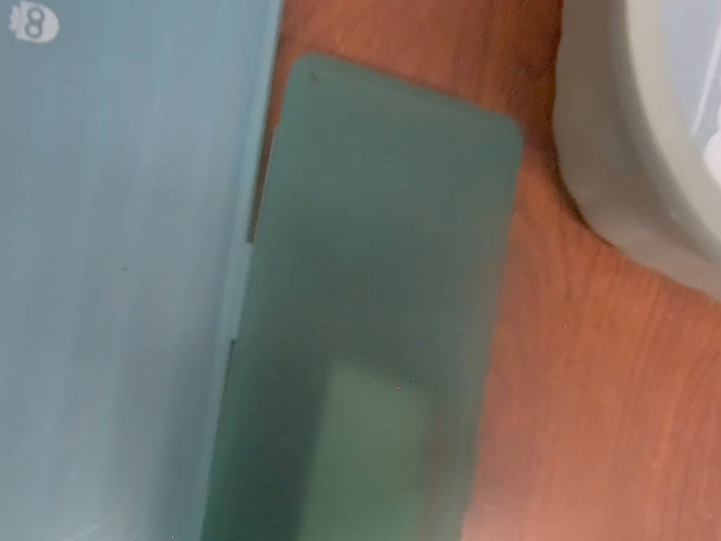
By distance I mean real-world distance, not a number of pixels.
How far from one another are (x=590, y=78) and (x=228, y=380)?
11.8 cm

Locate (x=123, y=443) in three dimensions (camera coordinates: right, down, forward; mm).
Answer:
(-61, 43, 122)

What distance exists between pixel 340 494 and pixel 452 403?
0.038 meters

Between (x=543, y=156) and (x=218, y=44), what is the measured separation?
108mm

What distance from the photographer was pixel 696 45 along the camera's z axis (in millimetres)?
145

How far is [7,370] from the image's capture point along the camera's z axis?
0.119m

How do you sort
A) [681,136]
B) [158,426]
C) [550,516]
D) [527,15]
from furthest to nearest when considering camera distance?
1. [527,15]
2. [550,516]
3. [158,426]
4. [681,136]

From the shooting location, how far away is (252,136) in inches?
5.43

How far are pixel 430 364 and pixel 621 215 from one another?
0.068 m

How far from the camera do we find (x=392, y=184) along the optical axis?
13.2cm

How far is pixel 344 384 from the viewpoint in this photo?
4.87 inches

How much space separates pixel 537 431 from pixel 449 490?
47 millimetres

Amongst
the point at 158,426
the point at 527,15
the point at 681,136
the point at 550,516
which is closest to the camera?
the point at 681,136

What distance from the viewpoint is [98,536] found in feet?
0.384

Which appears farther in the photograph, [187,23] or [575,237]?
[575,237]

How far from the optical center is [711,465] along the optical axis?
0.162 metres

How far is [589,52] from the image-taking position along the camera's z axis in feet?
0.413

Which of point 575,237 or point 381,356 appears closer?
point 381,356

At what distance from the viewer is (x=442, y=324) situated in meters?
0.129

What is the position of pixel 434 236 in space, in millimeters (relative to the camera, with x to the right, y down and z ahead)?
(21, -8, 132)

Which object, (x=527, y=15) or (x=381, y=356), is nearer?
(x=381, y=356)

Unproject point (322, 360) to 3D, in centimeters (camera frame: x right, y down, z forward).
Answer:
(-1.0, 2.3, 12.4)

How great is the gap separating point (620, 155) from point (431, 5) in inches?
3.32
